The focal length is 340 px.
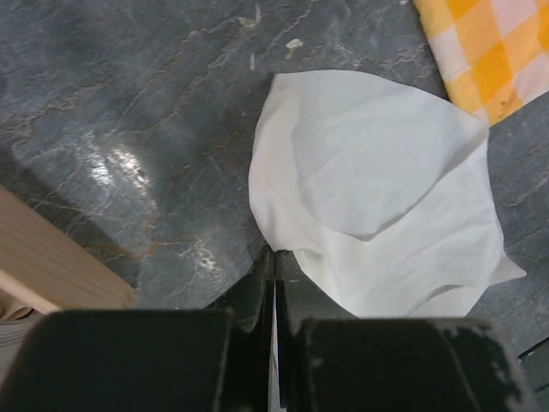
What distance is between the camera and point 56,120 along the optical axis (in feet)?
0.511

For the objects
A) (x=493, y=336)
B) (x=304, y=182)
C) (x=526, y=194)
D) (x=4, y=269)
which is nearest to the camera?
(x=493, y=336)

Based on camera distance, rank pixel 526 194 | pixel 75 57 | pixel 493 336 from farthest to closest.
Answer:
pixel 526 194, pixel 75 57, pixel 493 336

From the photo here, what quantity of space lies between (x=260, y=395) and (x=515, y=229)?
0.892ft

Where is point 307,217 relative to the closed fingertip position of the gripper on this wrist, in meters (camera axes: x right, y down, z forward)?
(0.019, -0.012, 0.055)

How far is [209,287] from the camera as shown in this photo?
0.688 ft

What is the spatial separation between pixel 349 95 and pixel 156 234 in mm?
133

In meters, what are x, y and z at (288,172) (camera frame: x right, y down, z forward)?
(0.005, -0.020, 0.192)

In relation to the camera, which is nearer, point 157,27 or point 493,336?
point 493,336

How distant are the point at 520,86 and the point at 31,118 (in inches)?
10.61

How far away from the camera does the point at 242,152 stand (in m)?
0.184

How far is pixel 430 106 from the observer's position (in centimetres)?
19.8

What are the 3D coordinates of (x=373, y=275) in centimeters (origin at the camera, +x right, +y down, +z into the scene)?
(6.5, 4.7, 23.1)

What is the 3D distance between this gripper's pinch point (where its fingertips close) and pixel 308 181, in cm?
6.2

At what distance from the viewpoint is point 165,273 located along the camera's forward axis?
0.199 metres

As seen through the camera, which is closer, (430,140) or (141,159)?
(141,159)

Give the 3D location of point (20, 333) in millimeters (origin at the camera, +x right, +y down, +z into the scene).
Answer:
(-111, 54, 142)

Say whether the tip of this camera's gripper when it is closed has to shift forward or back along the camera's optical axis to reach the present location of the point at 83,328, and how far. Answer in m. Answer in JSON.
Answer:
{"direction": "back", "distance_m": 0.116}

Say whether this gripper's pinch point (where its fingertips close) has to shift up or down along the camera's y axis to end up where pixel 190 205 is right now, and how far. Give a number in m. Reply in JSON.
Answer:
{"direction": "up", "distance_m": 0.020}

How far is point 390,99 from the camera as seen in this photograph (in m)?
0.191

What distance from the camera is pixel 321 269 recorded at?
8.45 inches

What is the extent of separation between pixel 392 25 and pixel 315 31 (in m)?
0.044

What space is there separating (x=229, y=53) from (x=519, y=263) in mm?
281

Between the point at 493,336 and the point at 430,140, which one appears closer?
the point at 493,336

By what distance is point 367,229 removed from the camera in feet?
0.715

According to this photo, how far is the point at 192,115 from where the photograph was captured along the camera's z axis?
17.1 cm

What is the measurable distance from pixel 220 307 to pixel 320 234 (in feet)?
0.452
